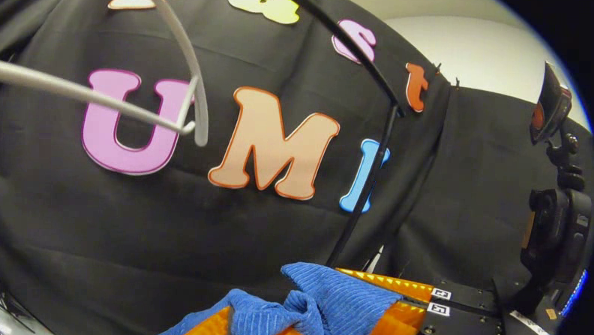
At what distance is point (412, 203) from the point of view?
87.2 centimetres

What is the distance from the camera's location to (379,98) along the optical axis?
778 millimetres

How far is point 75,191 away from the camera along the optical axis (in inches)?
15.37

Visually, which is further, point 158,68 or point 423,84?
point 423,84

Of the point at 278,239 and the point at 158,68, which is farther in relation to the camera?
the point at 278,239

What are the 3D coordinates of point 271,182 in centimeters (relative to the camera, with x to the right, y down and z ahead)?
(-6.8, 4.4, 63.3)

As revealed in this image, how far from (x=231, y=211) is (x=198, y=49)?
1.610 feet

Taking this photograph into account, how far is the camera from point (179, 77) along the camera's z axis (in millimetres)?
485

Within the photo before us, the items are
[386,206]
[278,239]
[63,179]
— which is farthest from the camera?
[386,206]

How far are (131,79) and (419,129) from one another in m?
1.007

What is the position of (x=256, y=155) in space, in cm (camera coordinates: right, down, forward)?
(-10.1, -3.6, 59.4)

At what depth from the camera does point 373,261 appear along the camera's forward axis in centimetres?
84.0

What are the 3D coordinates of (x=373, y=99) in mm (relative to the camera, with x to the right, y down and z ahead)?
(265, -264, 762)

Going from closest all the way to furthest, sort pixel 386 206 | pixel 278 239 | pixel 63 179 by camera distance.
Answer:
pixel 63 179 < pixel 278 239 < pixel 386 206

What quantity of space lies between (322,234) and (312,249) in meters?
0.071

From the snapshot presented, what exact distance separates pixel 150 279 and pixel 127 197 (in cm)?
29.2

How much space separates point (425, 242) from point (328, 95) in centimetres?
69.3

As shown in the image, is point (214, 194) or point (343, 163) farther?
point (343, 163)

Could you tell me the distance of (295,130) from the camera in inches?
25.02

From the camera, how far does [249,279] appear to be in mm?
688

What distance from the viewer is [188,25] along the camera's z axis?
479 millimetres

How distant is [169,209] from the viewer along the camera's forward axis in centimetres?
51.9

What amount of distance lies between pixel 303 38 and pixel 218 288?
909mm
